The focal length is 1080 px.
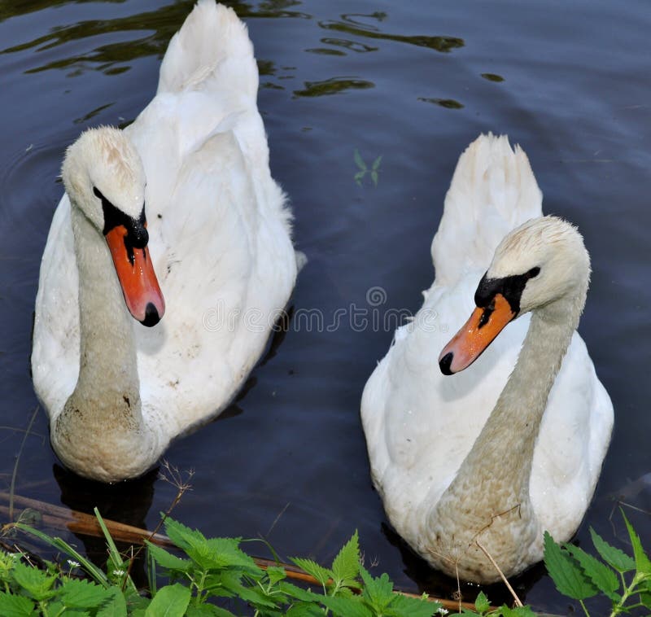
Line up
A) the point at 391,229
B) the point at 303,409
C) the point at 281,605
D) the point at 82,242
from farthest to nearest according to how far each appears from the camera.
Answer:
the point at 391,229
the point at 303,409
the point at 82,242
the point at 281,605

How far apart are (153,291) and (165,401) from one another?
151cm

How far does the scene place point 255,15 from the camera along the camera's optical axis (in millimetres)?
11391

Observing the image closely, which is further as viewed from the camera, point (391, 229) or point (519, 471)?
point (391, 229)

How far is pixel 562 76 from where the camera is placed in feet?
35.2

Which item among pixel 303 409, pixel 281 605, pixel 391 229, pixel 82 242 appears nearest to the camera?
pixel 281 605

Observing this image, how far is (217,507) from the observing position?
21.6 feet

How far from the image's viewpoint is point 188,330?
22.9ft

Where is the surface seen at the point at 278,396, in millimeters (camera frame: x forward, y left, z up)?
(7500, 326, -610)

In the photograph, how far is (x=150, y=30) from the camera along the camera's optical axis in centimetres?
1120

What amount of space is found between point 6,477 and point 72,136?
13.8 ft

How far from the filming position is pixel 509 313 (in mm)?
5137

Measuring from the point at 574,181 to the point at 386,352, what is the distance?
2.74 meters

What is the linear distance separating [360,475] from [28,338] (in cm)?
268

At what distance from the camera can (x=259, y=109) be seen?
10336 mm

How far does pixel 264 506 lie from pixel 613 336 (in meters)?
3.01

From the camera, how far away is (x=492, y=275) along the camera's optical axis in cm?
504

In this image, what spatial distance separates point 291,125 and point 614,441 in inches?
179

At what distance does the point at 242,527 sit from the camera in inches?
253

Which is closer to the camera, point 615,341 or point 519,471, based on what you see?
point 519,471

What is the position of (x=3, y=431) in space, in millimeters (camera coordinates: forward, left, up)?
(7035, 2104, -806)

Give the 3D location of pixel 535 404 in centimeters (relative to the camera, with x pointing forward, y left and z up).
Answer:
(559, -109, -50)

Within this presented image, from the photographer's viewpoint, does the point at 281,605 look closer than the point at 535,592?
Yes
